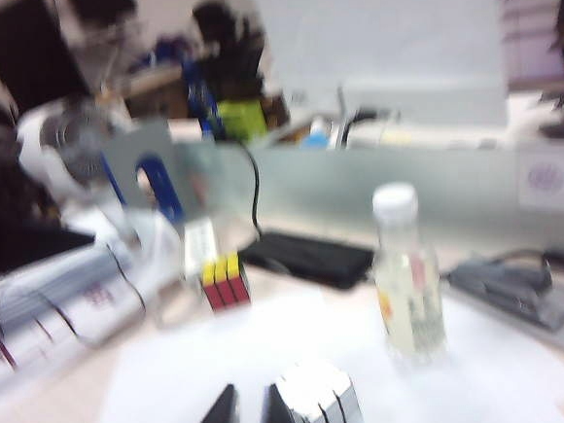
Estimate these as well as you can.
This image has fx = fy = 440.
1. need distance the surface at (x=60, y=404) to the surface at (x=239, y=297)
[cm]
26.4 cm.
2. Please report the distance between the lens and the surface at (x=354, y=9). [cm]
73.4 cm.
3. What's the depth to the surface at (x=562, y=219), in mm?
515 mm.
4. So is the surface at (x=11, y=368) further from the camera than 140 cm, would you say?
No.
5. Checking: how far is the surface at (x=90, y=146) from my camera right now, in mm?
1041 mm.
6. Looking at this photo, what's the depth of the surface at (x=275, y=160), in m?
0.787 m.
